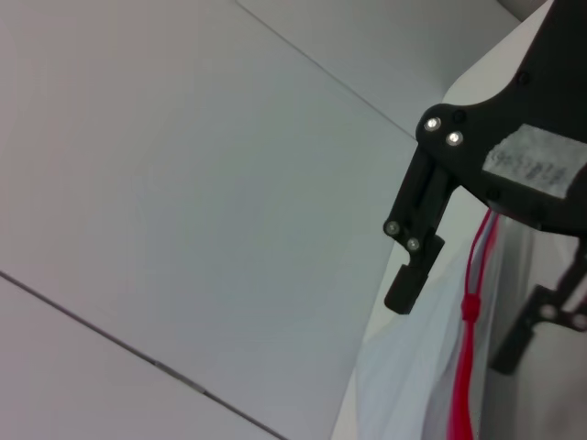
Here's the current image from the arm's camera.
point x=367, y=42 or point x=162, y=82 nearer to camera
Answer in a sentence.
Comparing how far point x=367, y=42 and point x=162, y=82 are from the camera, the nearer is point x=162, y=82.

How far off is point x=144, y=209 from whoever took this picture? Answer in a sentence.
Judging by eye, point x=144, y=209 is 21.1 inches from the camera.

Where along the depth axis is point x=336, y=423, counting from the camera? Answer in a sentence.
The distance between the lens and point x=336, y=423 is 21.2 inches.

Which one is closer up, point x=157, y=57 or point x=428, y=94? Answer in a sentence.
Between point x=157, y=57 and point x=428, y=94, the lens is nearest to point x=157, y=57.

